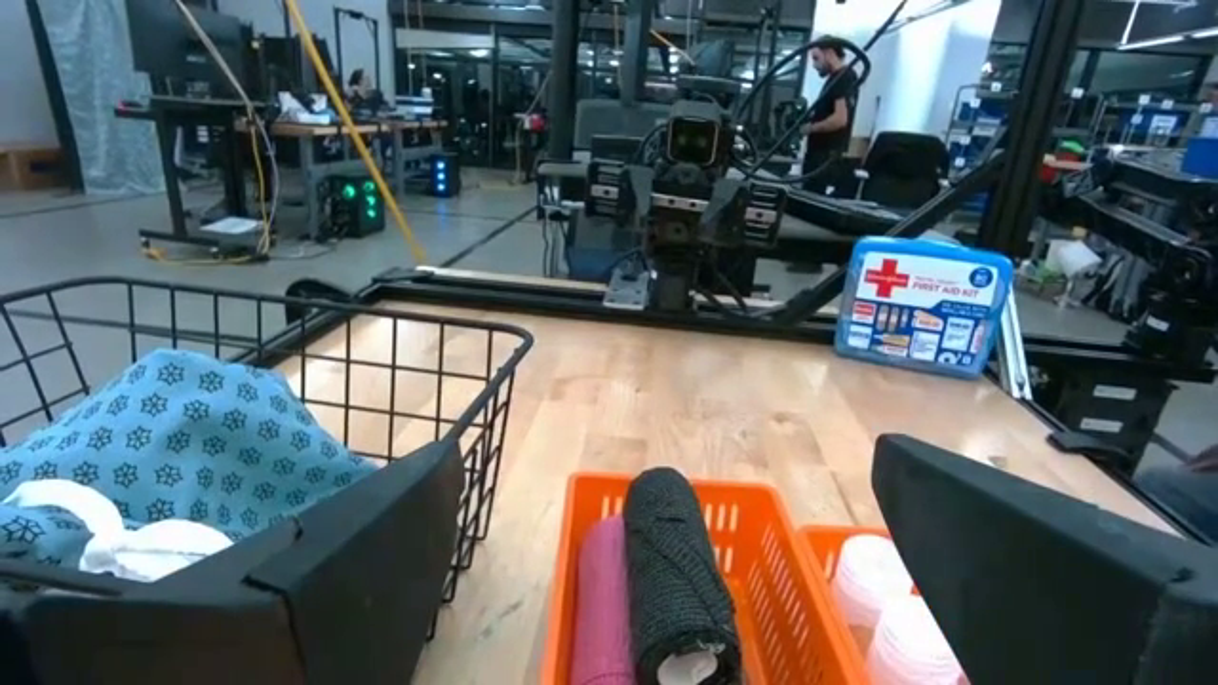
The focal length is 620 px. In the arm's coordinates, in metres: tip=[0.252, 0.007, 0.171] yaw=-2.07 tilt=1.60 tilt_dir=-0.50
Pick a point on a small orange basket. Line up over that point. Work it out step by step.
Small orange basket: pixel (796, 645)
Going straight down, the gripper lands: below the image
Offset right in the image ≈ 0.081 m
Offset up in the image ≈ 0.113 m
Image right, in the arm's axes = (cos(yaw), sin(yaw)) = (cos(-2.07), sin(-2.07)) = (-0.479, -0.878)
Image up, in the arm's axes = (-sin(yaw), cos(yaw)) = (0.878, -0.479)
Move = offset right × image right + offset up × image up = 0.081 × (-0.479, -0.878) + 0.113 × (0.878, -0.479) = (0.060, -0.125) m
Target = tip + move = (0.252, 0.007) + (0.060, -0.125) = (0.312, -0.118) m
Length of the move = √(0.060² + (-0.125)²) = 0.139 m
Lined up before the move (within 0.02 m)? 0.139 ≥ 0.02, so no
